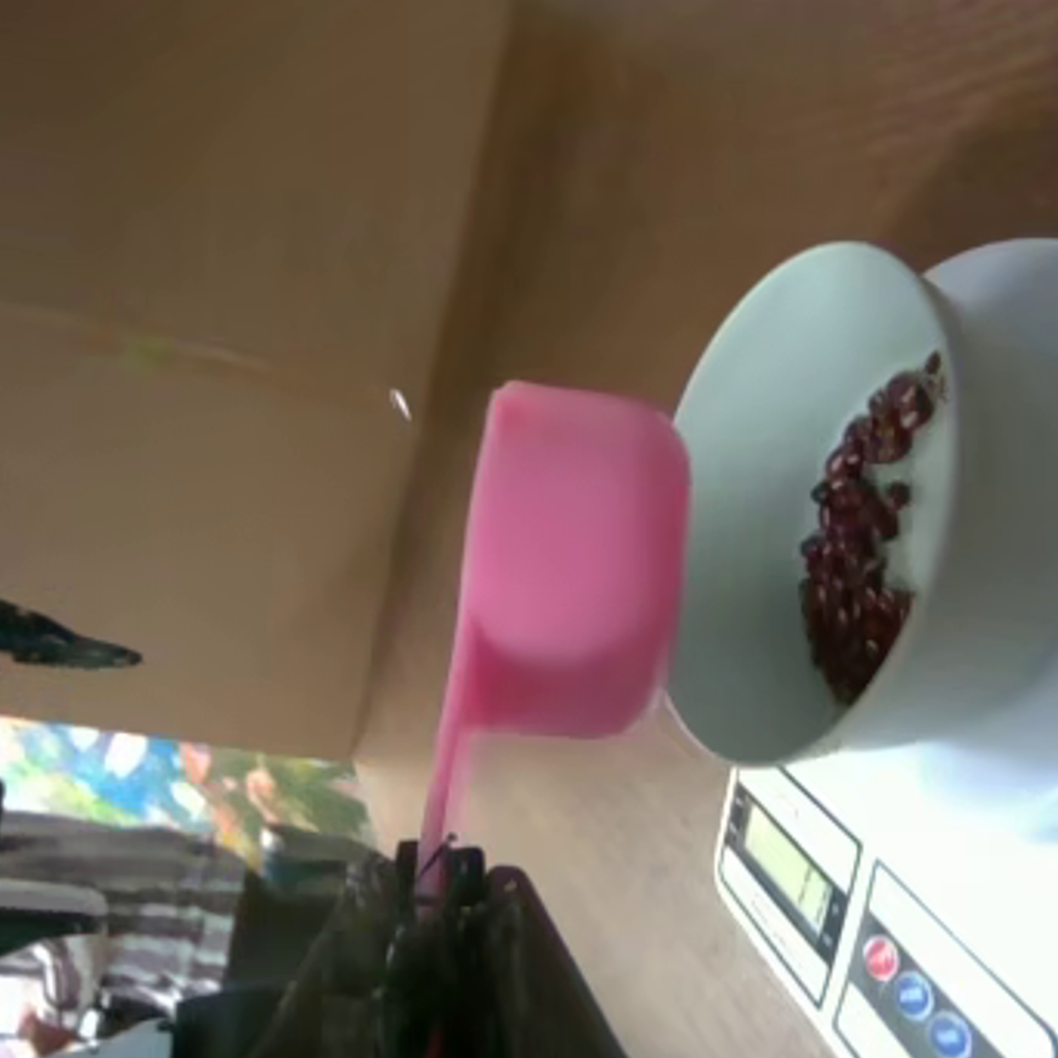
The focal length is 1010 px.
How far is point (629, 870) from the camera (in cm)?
45.0
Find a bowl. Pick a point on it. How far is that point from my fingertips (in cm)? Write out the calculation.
Where the fingertips would meet: at (459, 915), depth ≈ 9.5 cm
Bowl: at (846, 320), depth ≈ 24.6 cm
Forward = object depth - fingertip depth = 24.6 - 9.5 = 15.1 cm
Right of the fingertips ≈ 9.5 cm
Down from the fingertips ≈ -9.0 cm
Total distance = √(forward² + right² + down²) = √(15.1² + 9.5² + (-9.0)²) = 20.0 cm
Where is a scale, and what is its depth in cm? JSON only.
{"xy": [976, 873], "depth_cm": 23.3}
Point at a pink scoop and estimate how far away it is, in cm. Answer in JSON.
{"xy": [570, 595], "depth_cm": 10.8}
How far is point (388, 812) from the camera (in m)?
0.917
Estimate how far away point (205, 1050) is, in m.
0.525
